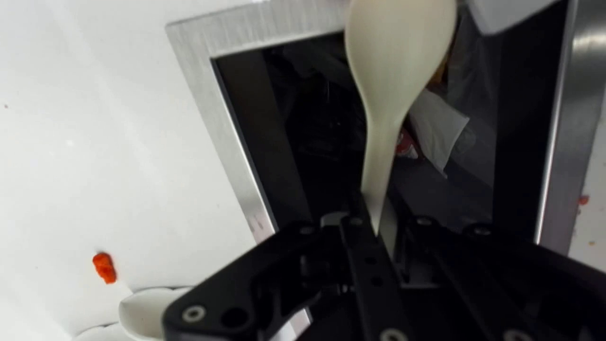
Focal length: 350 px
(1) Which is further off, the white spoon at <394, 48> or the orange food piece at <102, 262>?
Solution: the orange food piece
